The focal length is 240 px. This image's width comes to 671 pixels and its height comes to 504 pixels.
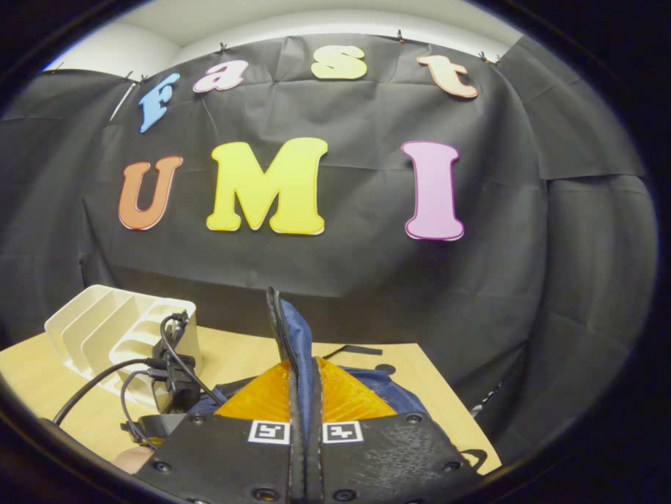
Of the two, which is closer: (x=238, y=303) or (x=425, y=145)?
(x=425, y=145)

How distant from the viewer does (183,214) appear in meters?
0.660

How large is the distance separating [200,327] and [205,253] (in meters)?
0.293

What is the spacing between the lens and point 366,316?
0.659m

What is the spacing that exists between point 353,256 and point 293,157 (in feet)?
1.168

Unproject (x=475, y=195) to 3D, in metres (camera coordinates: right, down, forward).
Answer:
(0.397, -0.186, 0.580)

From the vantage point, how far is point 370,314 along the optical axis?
0.657 m

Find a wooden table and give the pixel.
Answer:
(56,382)

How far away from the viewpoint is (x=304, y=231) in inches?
25.21

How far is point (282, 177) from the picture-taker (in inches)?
25.18

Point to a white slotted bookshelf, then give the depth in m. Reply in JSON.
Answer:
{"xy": [115, 330], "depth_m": 0.298}

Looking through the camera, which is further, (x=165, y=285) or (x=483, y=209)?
(x=165, y=285)

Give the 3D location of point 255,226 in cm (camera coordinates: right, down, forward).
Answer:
(-22.5, -8.5, 65.2)

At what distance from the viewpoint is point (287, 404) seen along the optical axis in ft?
0.260

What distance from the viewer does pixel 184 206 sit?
66.0cm

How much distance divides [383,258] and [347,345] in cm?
31.6

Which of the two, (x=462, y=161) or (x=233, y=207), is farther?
(x=233, y=207)

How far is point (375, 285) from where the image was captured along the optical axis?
63.4cm

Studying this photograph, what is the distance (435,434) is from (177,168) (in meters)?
0.924
